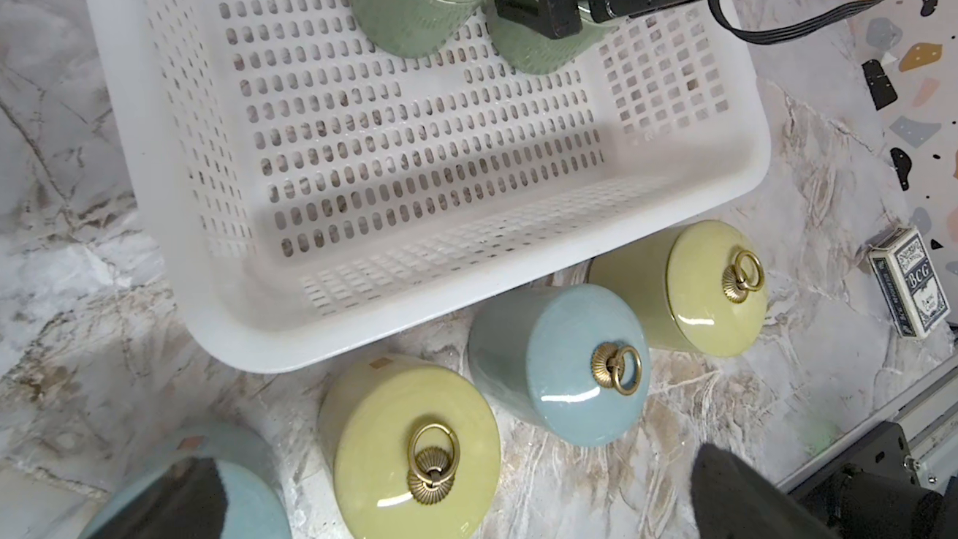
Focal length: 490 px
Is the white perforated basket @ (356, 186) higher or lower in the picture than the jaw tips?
higher
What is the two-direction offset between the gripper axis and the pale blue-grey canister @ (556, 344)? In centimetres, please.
5.1 centimetres to the right, then 9.1 centimetres down
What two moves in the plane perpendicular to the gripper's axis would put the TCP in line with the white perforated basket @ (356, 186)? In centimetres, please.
6.5 centimetres to the left, then 4.8 centimetres down
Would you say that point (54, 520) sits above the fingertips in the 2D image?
no
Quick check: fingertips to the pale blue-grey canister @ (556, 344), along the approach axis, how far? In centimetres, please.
roughly 13.3 centimetres
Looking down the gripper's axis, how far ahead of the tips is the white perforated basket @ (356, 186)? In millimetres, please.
roughly 220 millimetres
